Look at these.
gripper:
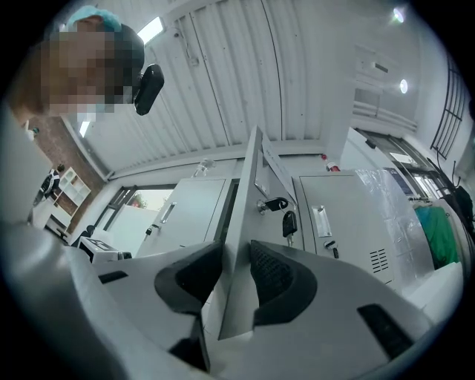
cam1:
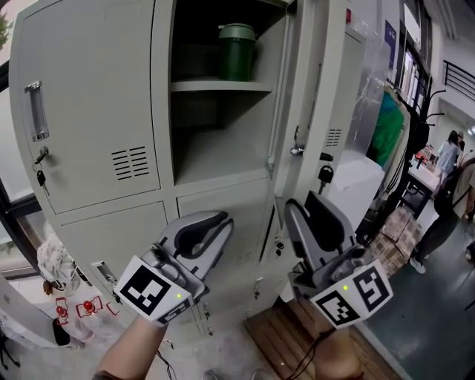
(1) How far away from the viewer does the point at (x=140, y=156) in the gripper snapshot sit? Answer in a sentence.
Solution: As far as I can tell, the point at (x=140, y=156) in the gripper snapshot is 1.964 m from the camera.
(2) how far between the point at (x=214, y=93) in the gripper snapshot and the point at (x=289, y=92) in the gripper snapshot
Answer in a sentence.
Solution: Measured point to point, the point at (x=214, y=93) in the gripper snapshot and the point at (x=289, y=92) in the gripper snapshot are 0.828 m apart.
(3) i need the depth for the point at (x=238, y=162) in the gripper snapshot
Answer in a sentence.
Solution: The camera is separated from the point at (x=238, y=162) in the gripper snapshot by 1.435 m.
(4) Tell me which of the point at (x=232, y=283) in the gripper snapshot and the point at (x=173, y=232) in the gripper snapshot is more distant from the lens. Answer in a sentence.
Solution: Of the pair the point at (x=232, y=283) in the gripper snapshot and the point at (x=173, y=232) in the gripper snapshot, the one farther out is the point at (x=173, y=232) in the gripper snapshot.
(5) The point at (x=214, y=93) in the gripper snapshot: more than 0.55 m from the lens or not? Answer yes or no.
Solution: yes
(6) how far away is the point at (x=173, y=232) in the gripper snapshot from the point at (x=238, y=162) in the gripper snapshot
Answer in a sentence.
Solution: Going straight from the point at (x=238, y=162) in the gripper snapshot to the point at (x=173, y=232) in the gripper snapshot covers 1.206 m.
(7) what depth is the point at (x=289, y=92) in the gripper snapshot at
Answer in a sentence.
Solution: The distance from the camera to the point at (x=289, y=92) in the gripper snapshot is 0.912 m.
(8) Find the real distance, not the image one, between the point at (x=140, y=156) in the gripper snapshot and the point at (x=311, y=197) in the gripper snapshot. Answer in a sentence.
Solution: The point at (x=311, y=197) in the gripper snapshot lies at a distance from the point at (x=140, y=156) in the gripper snapshot of about 2.972 m.
